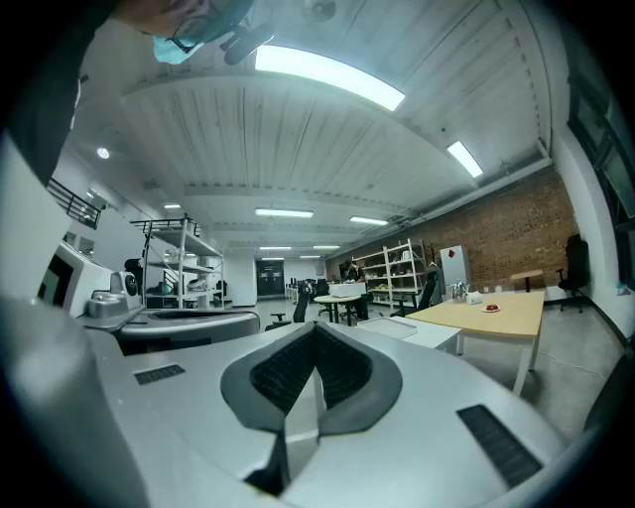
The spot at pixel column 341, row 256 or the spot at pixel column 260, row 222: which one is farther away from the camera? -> the spot at pixel column 341, row 256
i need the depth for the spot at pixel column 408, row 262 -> 13.8 feet
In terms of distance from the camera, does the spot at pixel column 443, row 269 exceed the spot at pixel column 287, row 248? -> no
